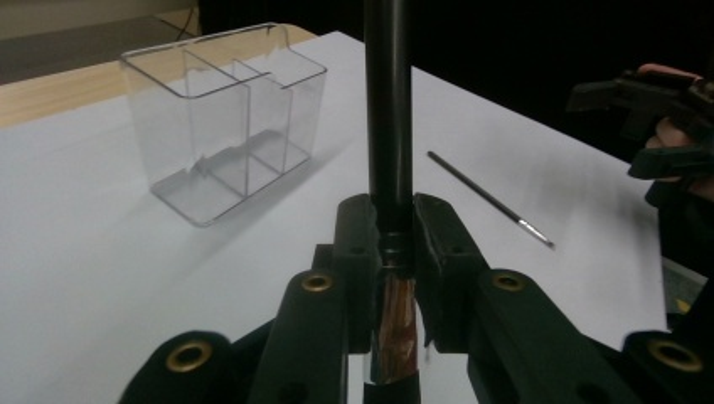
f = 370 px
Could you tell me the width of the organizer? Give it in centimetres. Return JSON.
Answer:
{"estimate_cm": 13.0}
